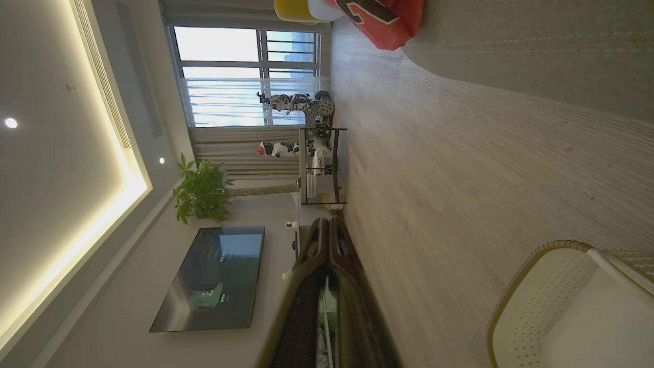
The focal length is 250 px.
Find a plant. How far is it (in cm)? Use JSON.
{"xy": [203, 193], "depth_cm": 344.5}
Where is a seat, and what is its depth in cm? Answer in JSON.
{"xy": [573, 318], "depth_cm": 38.5}
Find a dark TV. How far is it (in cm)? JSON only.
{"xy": [207, 303], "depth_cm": 224.6}
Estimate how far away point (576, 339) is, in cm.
38.3
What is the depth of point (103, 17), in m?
2.651
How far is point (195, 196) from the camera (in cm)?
337.7
